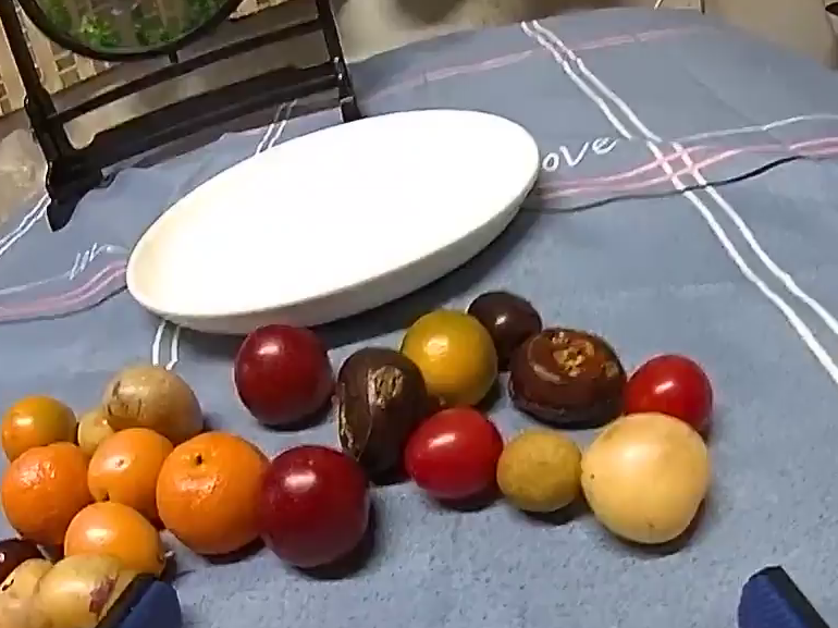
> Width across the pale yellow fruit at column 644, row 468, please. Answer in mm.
37 millimetres.
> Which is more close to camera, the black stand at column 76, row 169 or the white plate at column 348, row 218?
The white plate.
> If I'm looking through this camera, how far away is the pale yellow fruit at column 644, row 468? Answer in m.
0.182 metres.
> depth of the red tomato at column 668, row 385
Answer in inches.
8.3 inches.
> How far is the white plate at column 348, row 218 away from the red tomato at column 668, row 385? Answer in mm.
270 millimetres.
